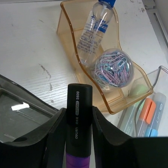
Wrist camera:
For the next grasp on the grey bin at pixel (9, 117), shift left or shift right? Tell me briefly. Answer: Left, I think.
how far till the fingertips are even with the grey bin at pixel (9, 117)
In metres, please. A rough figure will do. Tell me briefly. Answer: 0.02 m along the approach axis.
